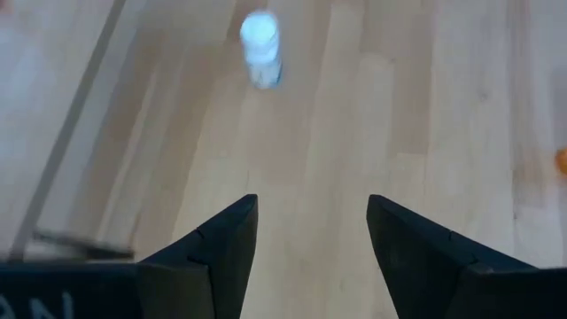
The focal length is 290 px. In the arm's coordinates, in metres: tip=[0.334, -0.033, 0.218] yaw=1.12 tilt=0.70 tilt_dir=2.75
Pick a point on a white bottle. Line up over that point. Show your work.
White bottle: pixel (261, 48)
Where the gripper would land: (306, 248)
Error right in the image: about -0.043 m
Error up in the image: about 0.202 m
Image right, in the arm's axes = (cos(yaw), sin(yaw)) = (cos(1.12), sin(1.12)) = (0.436, 0.900)
Image up, in the arm's axes = (-sin(yaw), cos(yaw)) = (-0.900, 0.436)
Move = error right * image right + error up * image up = -0.043 * (0.436, 0.900) + 0.202 * (-0.900, 0.436) = (-0.201, 0.049) m
Goal = tip + move = (0.334, -0.033) + (-0.201, 0.049) = (0.133, 0.016) m
Length of the move = sqrt((-0.201)^2 + 0.049^2) = 0.207 m
Lined up already (within 0.02 m)? 0.207 >= 0.02, so no
